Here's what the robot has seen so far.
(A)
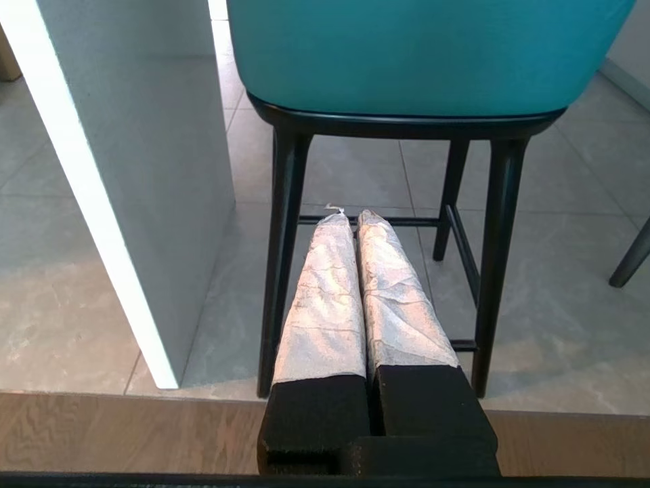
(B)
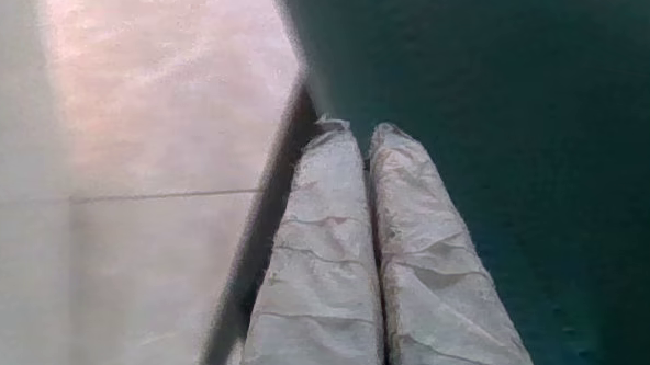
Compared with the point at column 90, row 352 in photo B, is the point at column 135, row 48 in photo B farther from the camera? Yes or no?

yes

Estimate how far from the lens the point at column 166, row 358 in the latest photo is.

Roughly 73.1 centimeters from the viewpoint.

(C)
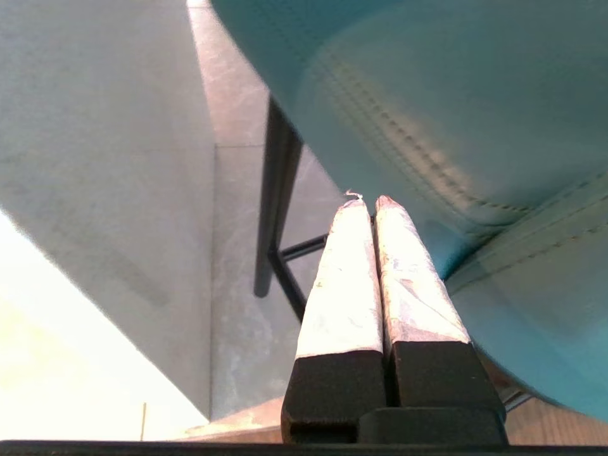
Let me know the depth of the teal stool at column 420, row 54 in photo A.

I'd estimate 39.0 centimeters.

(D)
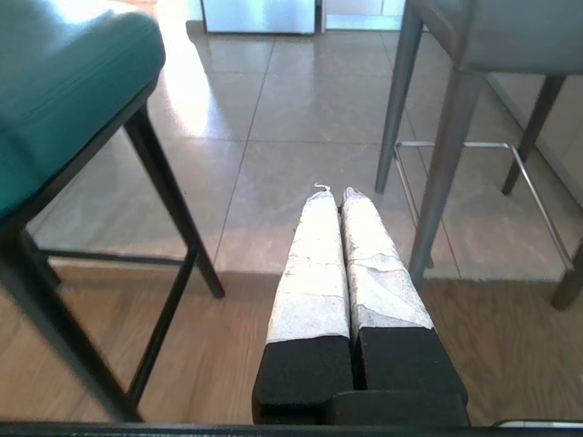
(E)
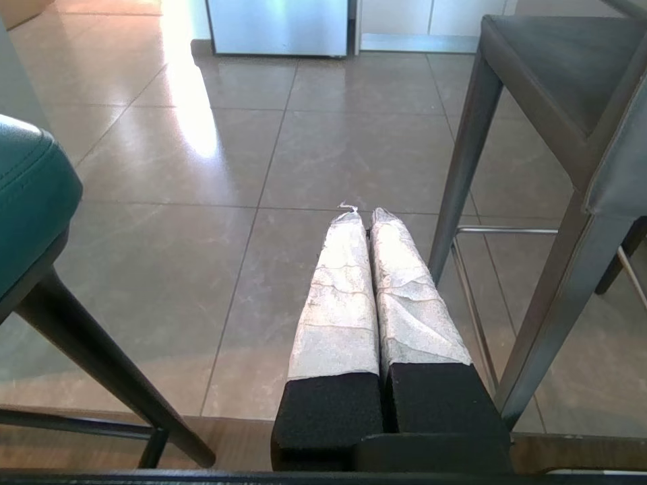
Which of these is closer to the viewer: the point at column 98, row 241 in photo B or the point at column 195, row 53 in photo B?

The point at column 98, row 241 in photo B is nearer the lens.

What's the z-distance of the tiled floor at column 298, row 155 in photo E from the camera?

141.0 centimeters, roughly.

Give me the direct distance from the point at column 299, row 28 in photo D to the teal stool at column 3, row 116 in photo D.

Around 216.6 centimeters, point to point.

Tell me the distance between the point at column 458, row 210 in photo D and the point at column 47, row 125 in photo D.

About 104.7 centimeters.

